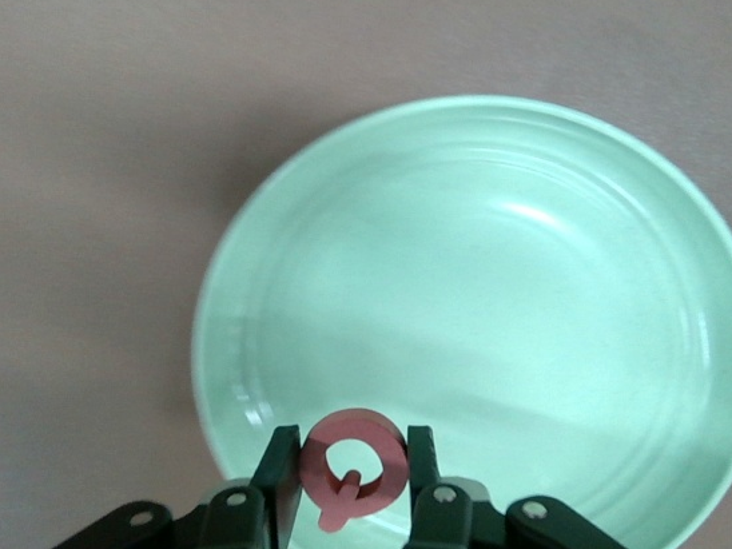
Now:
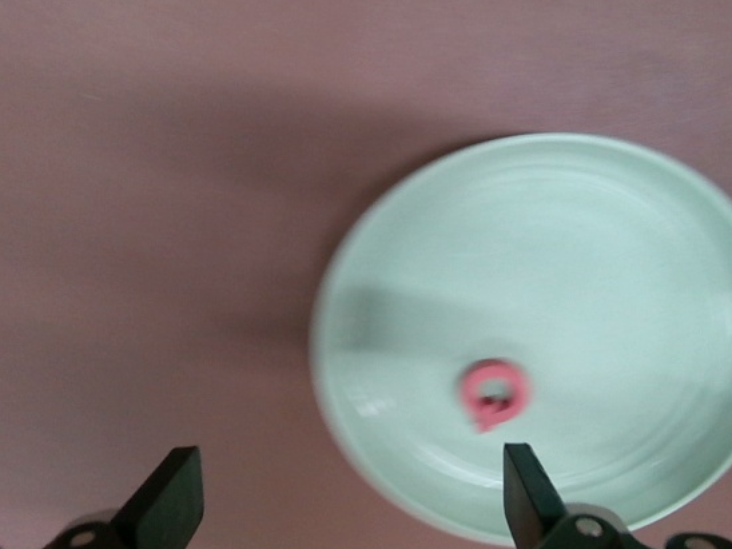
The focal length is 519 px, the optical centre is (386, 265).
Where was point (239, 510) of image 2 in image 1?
hidden
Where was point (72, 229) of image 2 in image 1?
out of view
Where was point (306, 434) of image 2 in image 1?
[190, 451]
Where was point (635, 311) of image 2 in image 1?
[591, 334]
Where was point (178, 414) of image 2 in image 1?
[37, 412]
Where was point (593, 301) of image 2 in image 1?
[543, 317]
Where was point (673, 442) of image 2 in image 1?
[626, 499]
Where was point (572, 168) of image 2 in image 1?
[527, 150]
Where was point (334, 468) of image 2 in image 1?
hidden
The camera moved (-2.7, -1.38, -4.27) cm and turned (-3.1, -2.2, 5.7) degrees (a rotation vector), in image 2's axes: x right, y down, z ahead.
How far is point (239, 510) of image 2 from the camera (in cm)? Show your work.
Match in image 1: hidden, so can't triangulate
Depth by eye ≈ 29.8 cm
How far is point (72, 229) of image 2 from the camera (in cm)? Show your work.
Match in image 1: out of view, so can't triangulate
Depth by eye ≈ 25.7 cm
